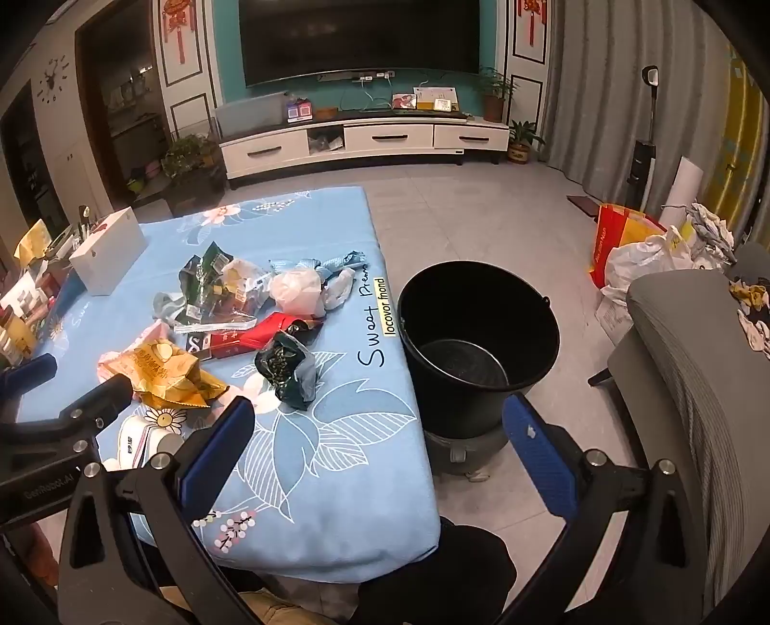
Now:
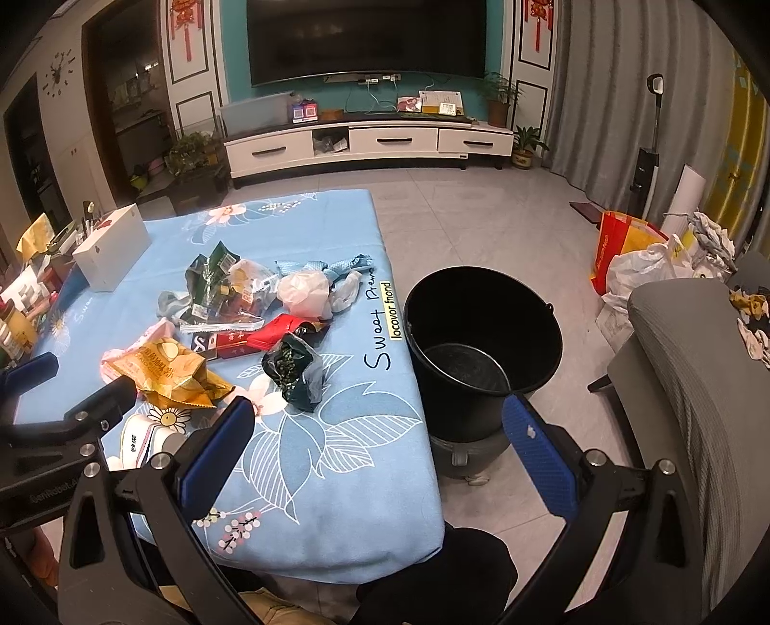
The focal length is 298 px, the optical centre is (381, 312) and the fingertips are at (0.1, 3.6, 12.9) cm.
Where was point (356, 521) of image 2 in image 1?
[355, 519]
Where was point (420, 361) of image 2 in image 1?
[414, 357]
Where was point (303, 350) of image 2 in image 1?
[295, 348]
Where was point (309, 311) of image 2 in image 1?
[301, 309]
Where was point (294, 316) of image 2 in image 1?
[286, 314]
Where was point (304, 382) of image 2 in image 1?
[297, 381]
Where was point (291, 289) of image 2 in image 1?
[283, 287]
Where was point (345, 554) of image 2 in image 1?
[341, 553]
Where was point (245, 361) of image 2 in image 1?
[239, 361]
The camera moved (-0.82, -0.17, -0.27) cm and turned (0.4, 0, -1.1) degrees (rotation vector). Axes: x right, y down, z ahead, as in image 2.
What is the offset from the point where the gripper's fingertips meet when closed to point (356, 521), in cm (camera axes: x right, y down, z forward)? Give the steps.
Match in image 1: (355, 519)
Lens distortion: too large to triangulate
Depth by eye ≈ 21.6 cm
Right of the camera ≈ -2.2 cm
Down from the camera ≈ 18.6 cm
From the fingertips = (right, down, depth) - fingertips = (-2.2, 18.6, 21.6) - (0.1, 3.6, 12.9) = (-2.3, 15.0, 8.7) cm
Would closing now pinch that exact spot? no
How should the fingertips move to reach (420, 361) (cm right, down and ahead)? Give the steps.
Match in image 1: (414, 357)
Lens distortion: small
With the camera's turn undone = (414, 357) rotated by (-0.4, 0, 1.1) degrees = (413, 360)
Parallax in x = 413 - 420 = -7 px, too small to triangulate
Depth by eye ≈ 32.6 cm
Right of the camera = (x - centre x) · depth / focal length = (420 - 381) · 32.6 / 298 = 4.3 cm
Down from the camera = (y - centre y) · depth / focal length = (361 - 312) · 32.6 / 298 = 5.4 cm
From the fingertips = (right, down, depth) - fingertips = (4.3, 5.4, 32.6) - (0.1, 3.6, 12.9) = (4.2, 1.8, 19.7) cm
Would closing now pinch that exact spot? no
